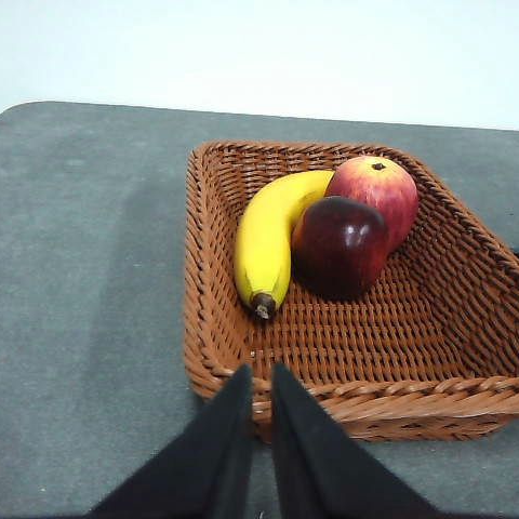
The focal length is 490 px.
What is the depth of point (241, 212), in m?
0.422
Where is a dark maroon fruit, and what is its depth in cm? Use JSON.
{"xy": [341, 247], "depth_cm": 30.3}
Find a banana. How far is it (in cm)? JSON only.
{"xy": [265, 243], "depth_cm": 31.3}
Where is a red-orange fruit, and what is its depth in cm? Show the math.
Location: (375, 189)
Edge pixels: (346, 162), (410, 227)
Span in pixels = √((410 - 346)² + (227 - 162)²) = 91 px
Actual span ≈ 6.7 cm
Depth = focal length · actual span / span in pixels = 490 · 6.7 / 91 = 36.1 cm
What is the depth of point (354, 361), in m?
0.286
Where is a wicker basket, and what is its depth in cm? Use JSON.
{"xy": [470, 325], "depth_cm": 29.6}
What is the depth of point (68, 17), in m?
0.637
